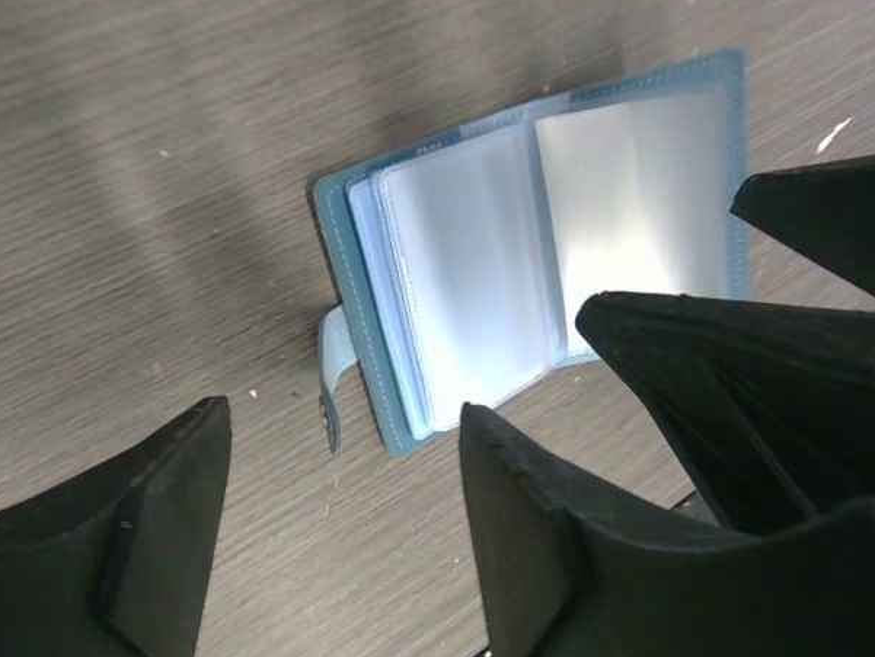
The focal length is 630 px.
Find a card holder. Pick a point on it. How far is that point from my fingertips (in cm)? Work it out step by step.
Where the fingertips would meet: at (340, 414), depth ≈ 14.9 cm
Card holder: at (552, 204), depth ≈ 22.8 cm
Forward = object depth - fingertip depth = 22.8 - 14.9 = 7.9 cm
Right of the fingertips ≈ 7.5 cm
Down from the fingertips ≈ -6.6 cm
Total distance = √(forward² + right² + down²) = √(7.9² + 7.5² + (-6.6)²) = 12.7 cm
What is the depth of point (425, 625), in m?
0.272
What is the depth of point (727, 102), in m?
0.213
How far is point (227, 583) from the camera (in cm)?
22.1
